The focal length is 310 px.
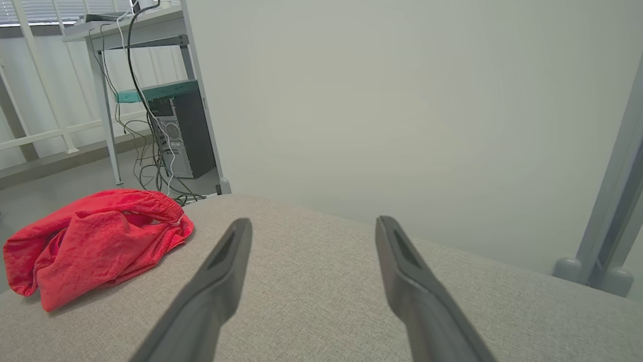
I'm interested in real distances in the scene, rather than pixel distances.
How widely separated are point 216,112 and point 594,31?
86.1cm

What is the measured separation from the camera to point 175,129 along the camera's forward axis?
139.3 centimetres

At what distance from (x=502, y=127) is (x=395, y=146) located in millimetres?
197

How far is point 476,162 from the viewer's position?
584 millimetres

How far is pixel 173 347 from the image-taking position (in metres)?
0.060

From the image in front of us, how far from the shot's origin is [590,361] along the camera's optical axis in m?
0.244

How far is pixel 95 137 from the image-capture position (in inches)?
82.71

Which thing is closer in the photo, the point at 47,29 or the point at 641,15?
the point at 641,15

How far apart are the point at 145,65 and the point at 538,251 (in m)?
2.494

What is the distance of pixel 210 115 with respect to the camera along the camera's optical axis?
938mm

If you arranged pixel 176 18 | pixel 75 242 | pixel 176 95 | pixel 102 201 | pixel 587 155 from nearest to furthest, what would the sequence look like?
1. pixel 75 242
2. pixel 102 201
3. pixel 587 155
4. pixel 176 18
5. pixel 176 95

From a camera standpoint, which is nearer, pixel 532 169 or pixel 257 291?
pixel 257 291

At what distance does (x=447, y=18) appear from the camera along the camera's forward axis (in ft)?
1.711

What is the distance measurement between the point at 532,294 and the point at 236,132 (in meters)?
0.800

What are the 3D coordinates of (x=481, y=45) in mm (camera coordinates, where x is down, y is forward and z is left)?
(-223, 512, -263)

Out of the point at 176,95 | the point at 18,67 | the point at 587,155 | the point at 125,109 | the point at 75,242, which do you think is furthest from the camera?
the point at 125,109

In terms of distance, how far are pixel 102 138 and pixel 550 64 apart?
2540 millimetres

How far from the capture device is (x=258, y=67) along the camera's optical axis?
0.777 metres

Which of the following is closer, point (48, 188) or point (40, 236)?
point (40, 236)

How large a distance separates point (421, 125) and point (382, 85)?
112 mm

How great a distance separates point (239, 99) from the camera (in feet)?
2.808

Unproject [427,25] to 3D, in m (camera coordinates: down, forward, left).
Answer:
(-0.273, 0.543, -0.186)

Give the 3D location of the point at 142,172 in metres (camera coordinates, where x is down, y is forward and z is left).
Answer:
(-0.045, 1.707, 1.015)
